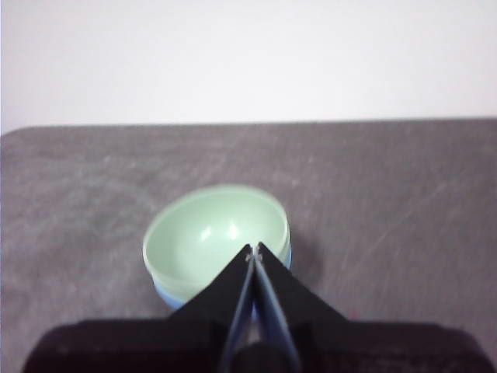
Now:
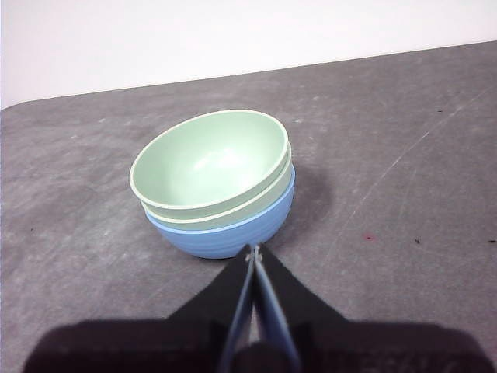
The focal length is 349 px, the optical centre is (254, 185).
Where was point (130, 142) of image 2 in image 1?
[134, 187]
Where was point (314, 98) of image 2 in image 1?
[310, 159]
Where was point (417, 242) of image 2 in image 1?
hidden
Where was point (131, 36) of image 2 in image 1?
[142, 80]
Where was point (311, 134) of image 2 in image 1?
[305, 198]
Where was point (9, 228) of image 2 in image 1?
[15, 271]
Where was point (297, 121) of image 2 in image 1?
[293, 183]
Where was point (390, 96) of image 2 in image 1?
[380, 167]
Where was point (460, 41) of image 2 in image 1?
[445, 114]
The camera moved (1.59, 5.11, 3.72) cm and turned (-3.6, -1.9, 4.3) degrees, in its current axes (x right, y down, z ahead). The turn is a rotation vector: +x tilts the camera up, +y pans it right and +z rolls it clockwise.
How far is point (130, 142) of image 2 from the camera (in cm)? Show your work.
Same point in image 1: (134, 187)
Lens distortion: small
Corrected for the turn = (134, 187) rotated by (3.6, 1.9, -4.3) degrees = (146, 174)
Parallax in y = 174 − 142 = 32 px
Pixels from centre = 174 − 185 = -11 px
Depth = (focal length × move down − pixels from centre × move ahead) / parallax = (349 × 5.11 − (-11) × 3.72) / 32 = (1783.39 − (-40.92)) / 32 = 1824.31 / 32 = 57.0 cm
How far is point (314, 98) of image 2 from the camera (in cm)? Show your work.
Same point in image 1: (310, 159)
Lens distortion: small
Corrected for the turn = (310, 159) rotated by (3.6, 1.9, -4.3) degrees = (319, 132)
Parallax in y = 132 − 98 = 34 px
Pixels from centre = 132 − 185 = -53 px
Depth = (focal length × move down − pixels from centre × move ahead) / parallax = (349 × 5.11 − (-53) × 3.72) / 34 = (1783.39 − (-197.16)) / 34 = 1980.55 / 34 = 58.3 cm
